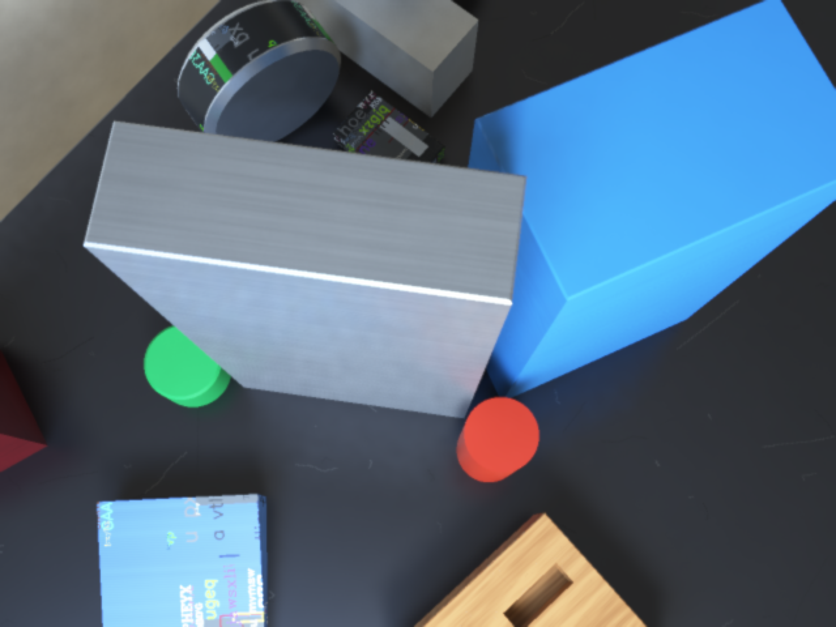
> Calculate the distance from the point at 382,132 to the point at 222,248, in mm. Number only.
274
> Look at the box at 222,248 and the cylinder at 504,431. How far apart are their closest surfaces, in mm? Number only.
4
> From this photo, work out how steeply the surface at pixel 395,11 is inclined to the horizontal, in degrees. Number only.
0
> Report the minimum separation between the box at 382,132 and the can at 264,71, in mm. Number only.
15
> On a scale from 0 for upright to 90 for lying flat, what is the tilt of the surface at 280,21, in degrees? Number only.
64
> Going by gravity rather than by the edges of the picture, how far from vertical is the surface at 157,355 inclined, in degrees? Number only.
90
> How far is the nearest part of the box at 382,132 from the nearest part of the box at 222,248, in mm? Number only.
82
